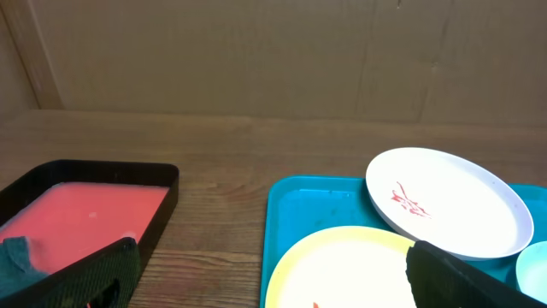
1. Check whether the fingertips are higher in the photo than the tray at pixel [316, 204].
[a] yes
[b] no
b
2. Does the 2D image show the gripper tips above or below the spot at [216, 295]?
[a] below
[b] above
b
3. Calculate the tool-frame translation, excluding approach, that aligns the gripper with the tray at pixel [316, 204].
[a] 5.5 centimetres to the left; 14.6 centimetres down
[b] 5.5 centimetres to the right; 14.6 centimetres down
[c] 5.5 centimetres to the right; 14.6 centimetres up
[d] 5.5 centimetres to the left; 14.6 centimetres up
b
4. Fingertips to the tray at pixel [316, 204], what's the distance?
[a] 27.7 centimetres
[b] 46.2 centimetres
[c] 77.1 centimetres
a
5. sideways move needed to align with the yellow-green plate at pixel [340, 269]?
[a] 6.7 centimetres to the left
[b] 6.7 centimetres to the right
b
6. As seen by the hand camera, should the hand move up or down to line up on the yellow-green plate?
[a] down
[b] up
a
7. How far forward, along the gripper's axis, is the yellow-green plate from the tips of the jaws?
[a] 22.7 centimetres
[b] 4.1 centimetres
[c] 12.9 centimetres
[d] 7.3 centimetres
c
